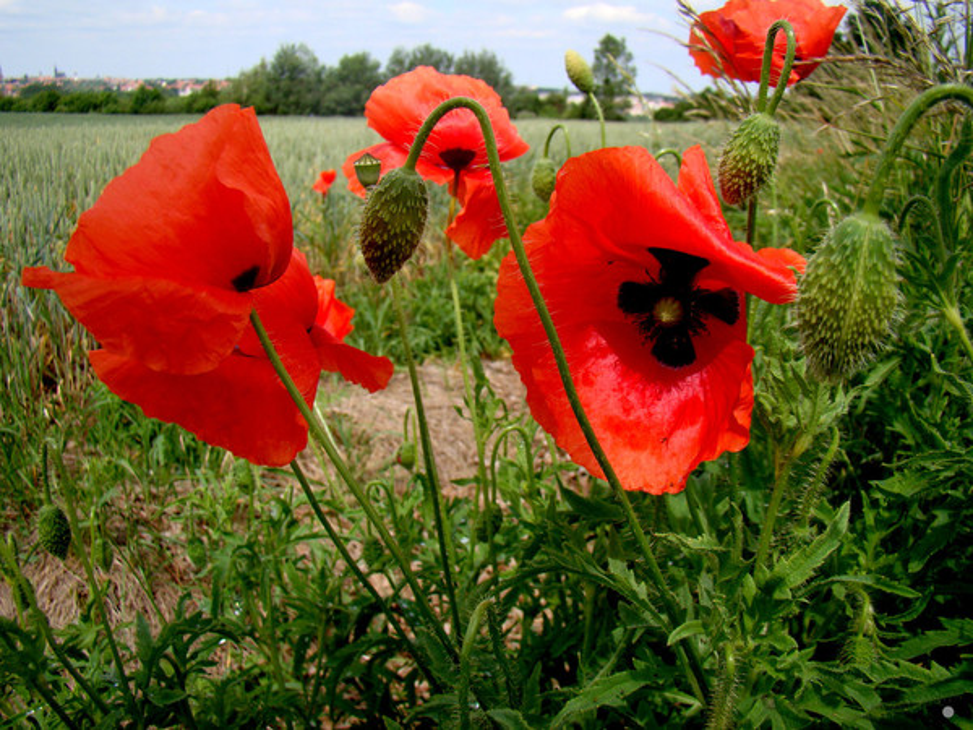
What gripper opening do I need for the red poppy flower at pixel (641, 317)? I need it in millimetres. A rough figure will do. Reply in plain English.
78mm wide.
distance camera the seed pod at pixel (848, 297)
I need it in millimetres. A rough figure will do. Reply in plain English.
It's roughly 183mm from the lens.
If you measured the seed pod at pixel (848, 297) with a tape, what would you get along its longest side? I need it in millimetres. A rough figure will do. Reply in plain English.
Probably 32mm.
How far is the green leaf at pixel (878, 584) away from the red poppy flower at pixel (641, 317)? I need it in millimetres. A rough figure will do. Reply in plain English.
That's roughly 83mm.
